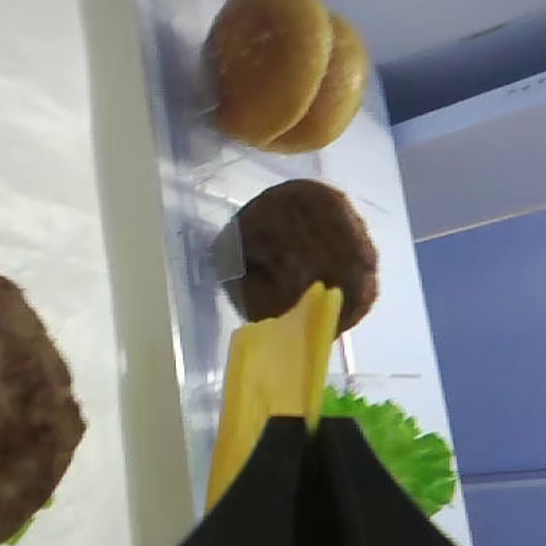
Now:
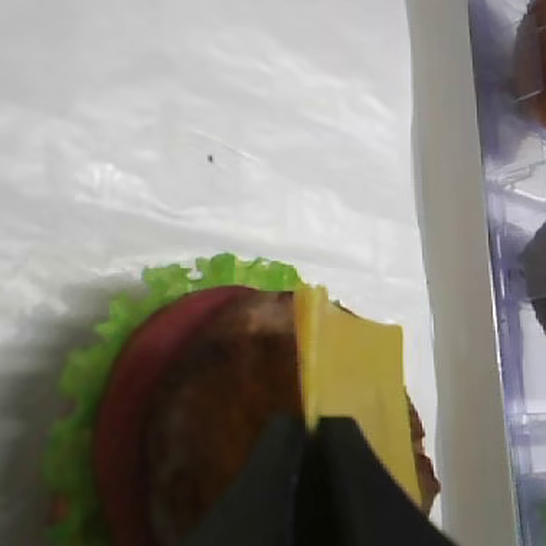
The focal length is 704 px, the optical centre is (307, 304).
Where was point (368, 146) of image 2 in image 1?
[42, 140]
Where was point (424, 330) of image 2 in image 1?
[104, 306]
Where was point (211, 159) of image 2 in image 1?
out of view
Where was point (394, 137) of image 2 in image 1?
[72, 135]
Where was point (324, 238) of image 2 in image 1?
out of view
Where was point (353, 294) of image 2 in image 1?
[23, 270]
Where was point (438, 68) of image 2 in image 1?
[116, 78]
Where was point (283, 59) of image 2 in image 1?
out of view
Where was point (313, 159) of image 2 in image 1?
out of view
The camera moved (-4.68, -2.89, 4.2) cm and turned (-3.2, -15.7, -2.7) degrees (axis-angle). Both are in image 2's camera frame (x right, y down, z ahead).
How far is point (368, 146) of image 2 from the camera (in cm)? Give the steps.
Same point in image 1: (42, 140)
Lens distortion: small
With the camera's turn undone = (42, 140) rotated by (3.2, 15.7, 2.7) degrees = (252, 102)
Disparity in x = 252 - 368 = -116 px
Pixels from centre = 252 - 307 = -55 px
Depth = (focal length * move right - pixels from centre * move ahead) / disparity = (704 * (-4.68) - (-55) * 4.2) / (-116) = (-3294.72 - (-231)) / (-116) = -3063.72 / (-116) = 26.4 cm
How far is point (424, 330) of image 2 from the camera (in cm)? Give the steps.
Same point in image 1: (104, 306)
Lens distortion: small
With the camera's turn undone = (104, 306) rotated by (3.2, 15.7, 2.7) degrees = (303, 262)
Disparity in x = 303 - 424 = -121 px
Pixels from centre = 303 - 307 = -4 px
Depth = (focal length * move right - pixels from centre * move ahead) / disparity = (704 * (-4.68) - (-4) * 4.2) / (-121) = (-3294.72 - (-16.8)) / (-121) = -3277.92 / (-121) = 27.1 cm
